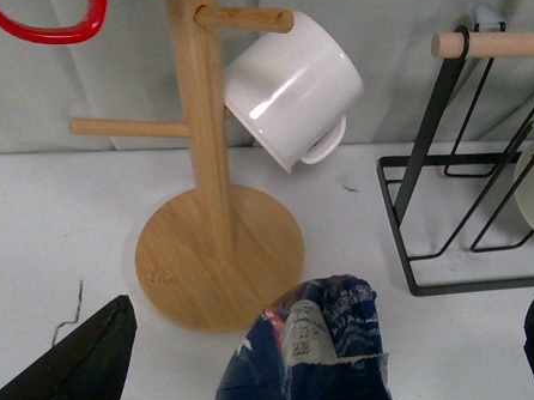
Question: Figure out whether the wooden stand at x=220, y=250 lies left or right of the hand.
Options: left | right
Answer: left

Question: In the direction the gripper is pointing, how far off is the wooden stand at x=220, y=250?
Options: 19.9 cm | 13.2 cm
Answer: 19.9 cm

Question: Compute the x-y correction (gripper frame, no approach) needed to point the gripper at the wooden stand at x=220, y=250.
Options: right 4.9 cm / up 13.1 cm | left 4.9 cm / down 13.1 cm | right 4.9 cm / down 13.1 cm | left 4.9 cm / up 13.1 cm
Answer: left 4.9 cm / down 13.1 cm

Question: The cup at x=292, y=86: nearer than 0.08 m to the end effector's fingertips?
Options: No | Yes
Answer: No

